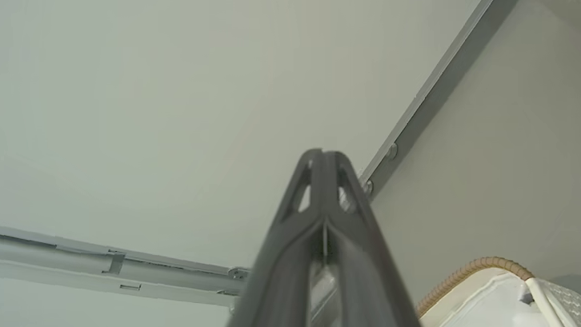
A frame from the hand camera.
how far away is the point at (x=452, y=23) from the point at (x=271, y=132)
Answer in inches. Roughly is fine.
15 in

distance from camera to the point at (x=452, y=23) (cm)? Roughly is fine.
63 cm

